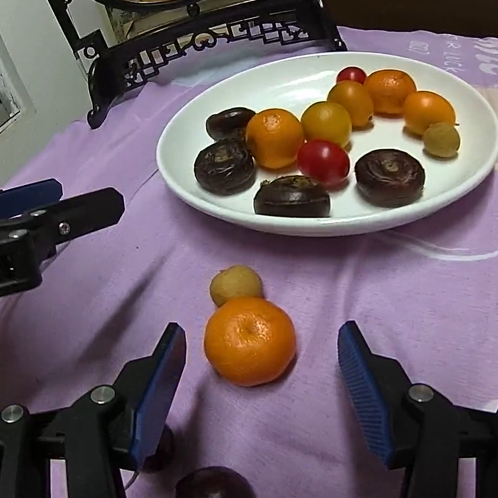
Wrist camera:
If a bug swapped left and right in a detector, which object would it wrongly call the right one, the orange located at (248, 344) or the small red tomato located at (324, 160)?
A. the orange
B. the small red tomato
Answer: A
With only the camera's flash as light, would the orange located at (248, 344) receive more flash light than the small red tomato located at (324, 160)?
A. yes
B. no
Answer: A
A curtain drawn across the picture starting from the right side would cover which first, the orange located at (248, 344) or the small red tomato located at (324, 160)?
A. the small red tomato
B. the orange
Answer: A
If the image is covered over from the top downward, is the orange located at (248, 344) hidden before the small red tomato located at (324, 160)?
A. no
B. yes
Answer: A
